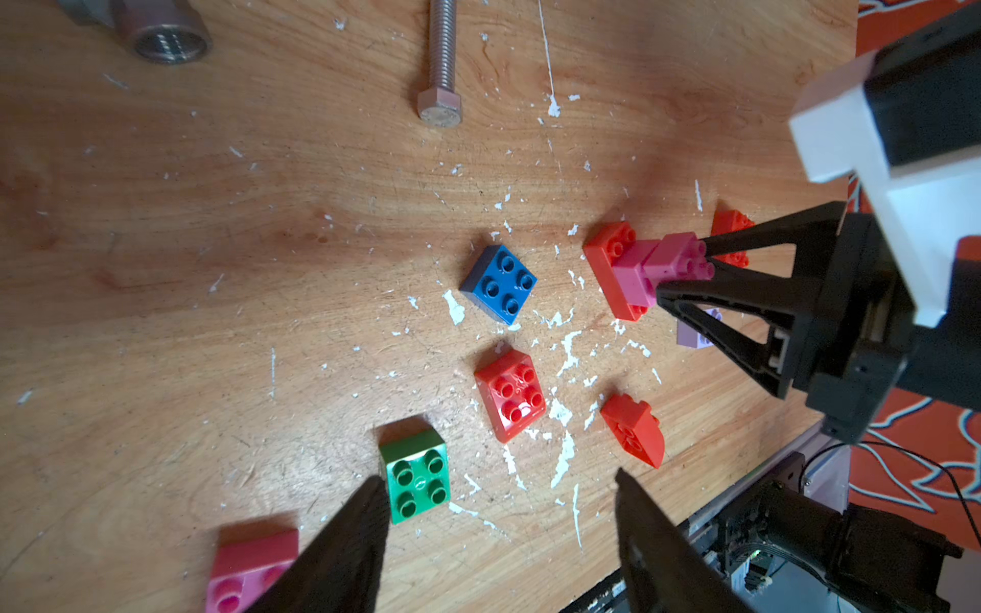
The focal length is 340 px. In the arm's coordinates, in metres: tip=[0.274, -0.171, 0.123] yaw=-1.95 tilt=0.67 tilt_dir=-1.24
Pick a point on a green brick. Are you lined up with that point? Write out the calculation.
Green brick: pixel (417, 476)
Going straight down, the gripper lands at: (394, 387)
Gap right in the image ≈ 0.007 m
Gap up in the image ≈ -0.038 m
Image right, in the arm's axes = (cos(yaw), sin(yaw)) = (cos(-1.95), sin(-1.95)) = (-0.370, -0.929)
Image up, in the arm's axes = (-sin(yaw), cos(yaw)) = (0.929, -0.370)
Move = gap right × image right + gap up × image up = 0.007 × (-0.370, -0.929) + (-0.038) × (0.929, -0.370) = (-0.038, 0.008) m
New position = tip + move = (0.274, -0.171) + (-0.038, 0.008) = (0.236, -0.163) m
Length of the move = √((-0.038)² + 0.008²) = 0.039 m
Lined up (within 0.02 m)? 0.039 ≥ 0.02, so no
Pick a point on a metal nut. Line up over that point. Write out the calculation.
Metal nut: pixel (164, 39)
Going straight down, the gripper lands at: (394, 387)
Gap right in the image ≈ -0.084 m
Gap up in the image ≈ 0.138 m
Image right, in the arm's axes = (cos(yaw), sin(yaw)) = (cos(-1.95), sin(-1.95)) = (-0.370, -0.929)
Image up, in the arm's axes = (-sin(yaw), cos(yaw)) = (0.929, -0.370)
Move = gap right × image right + gap up × image up = -0.084 × (-0.370, -0.929) + 0.138 × (0.929, -0.370) = (0.159, 0.027) m
New position = tip + move = (0.274, -0.171) + (0.159, 0.027) = (0.433, -0.144) m
Length of the move = √(0.159² + 0.027²) = 0.161 m
Already lined up (within 0.02 m)? 0.161 ≥ 0.02, so no
